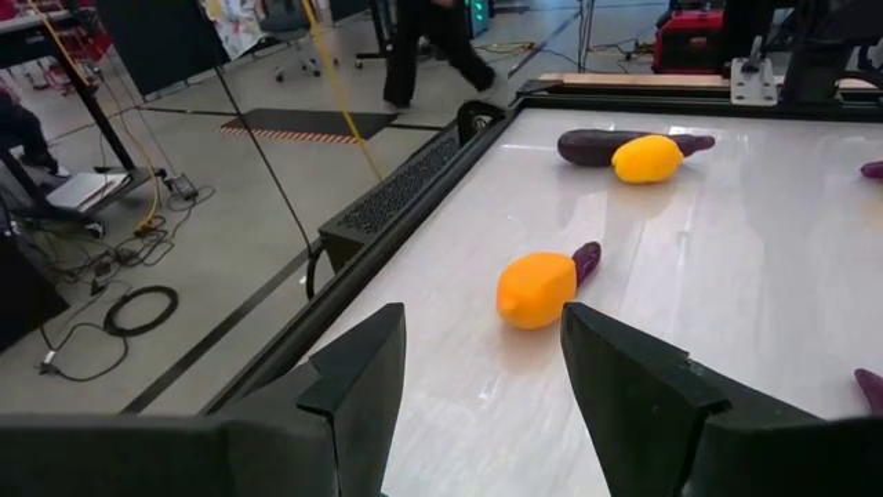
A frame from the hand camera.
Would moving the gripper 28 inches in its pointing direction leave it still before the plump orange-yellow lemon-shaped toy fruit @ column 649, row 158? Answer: No.
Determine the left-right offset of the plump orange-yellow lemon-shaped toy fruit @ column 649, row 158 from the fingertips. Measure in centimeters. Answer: Right: 20.1 centimeters.
